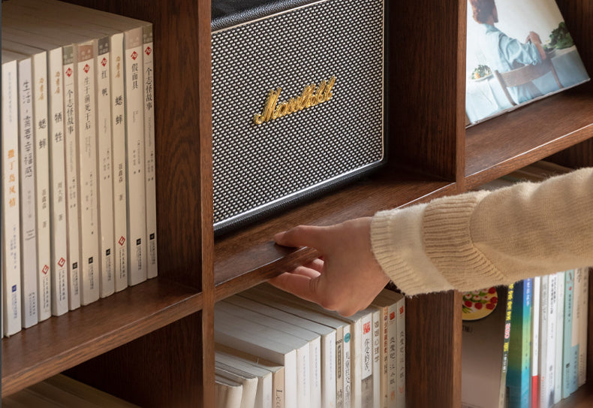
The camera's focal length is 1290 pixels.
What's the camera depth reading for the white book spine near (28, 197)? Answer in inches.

36.0 in

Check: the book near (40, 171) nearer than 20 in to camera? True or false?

false

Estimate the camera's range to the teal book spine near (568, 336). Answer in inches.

59.8 in

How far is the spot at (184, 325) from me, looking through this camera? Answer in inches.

39.9 in

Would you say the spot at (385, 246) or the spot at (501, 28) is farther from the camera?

the spot at (501, 28)

